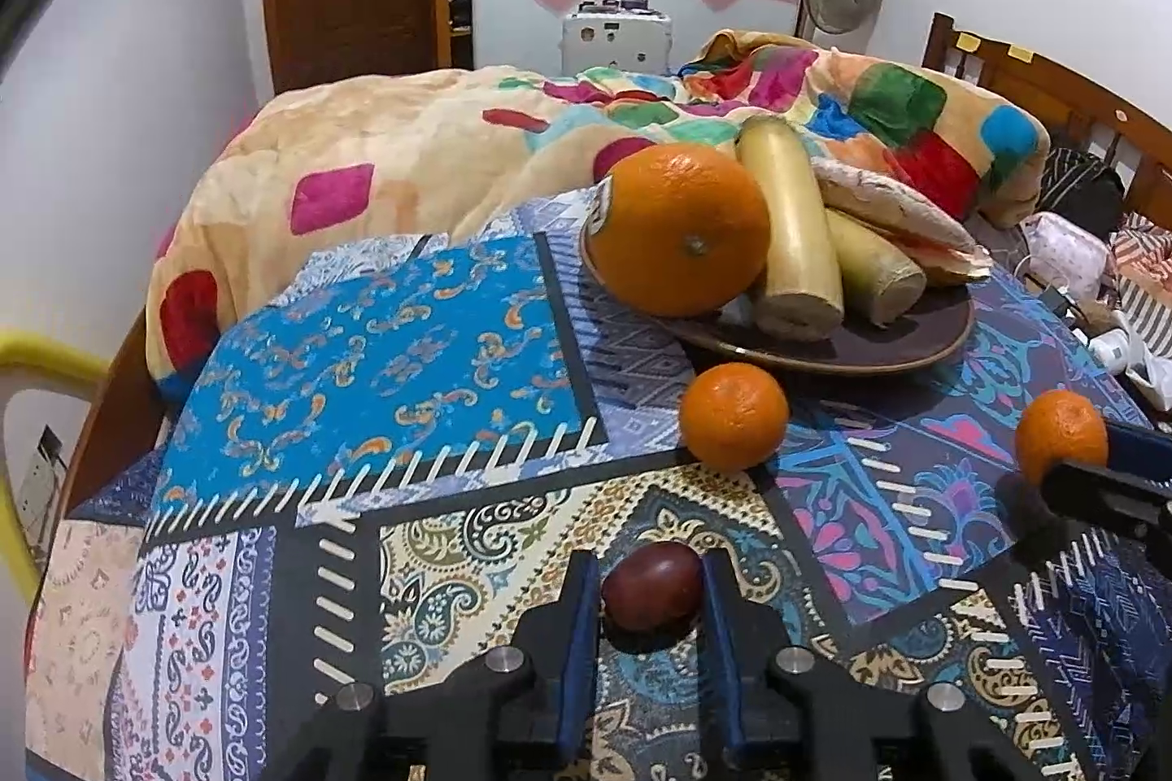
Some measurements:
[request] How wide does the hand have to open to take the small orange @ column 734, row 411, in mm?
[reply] 33 millimeters
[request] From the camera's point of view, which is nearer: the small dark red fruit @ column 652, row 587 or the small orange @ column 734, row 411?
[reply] the small dark red fruit
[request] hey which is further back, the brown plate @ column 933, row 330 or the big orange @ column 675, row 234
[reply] the brown plate
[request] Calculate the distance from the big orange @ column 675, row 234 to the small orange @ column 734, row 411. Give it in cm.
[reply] 5.6 centimeters
